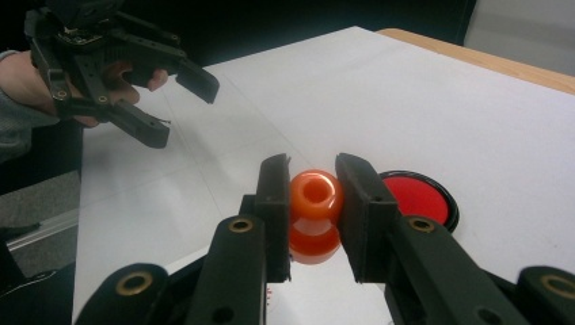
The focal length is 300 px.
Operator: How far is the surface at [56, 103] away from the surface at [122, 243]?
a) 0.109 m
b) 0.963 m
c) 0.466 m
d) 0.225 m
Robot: a
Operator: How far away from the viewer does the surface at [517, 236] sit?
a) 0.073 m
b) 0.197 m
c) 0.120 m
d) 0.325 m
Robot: b
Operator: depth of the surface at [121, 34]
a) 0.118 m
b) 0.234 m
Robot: b
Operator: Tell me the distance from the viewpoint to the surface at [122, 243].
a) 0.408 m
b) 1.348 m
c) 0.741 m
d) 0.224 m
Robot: d
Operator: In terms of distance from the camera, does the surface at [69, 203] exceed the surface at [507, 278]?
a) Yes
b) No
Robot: a
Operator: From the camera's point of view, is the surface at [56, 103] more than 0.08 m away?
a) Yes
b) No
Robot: a
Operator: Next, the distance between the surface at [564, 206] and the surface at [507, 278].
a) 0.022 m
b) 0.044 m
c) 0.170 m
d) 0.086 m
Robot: d
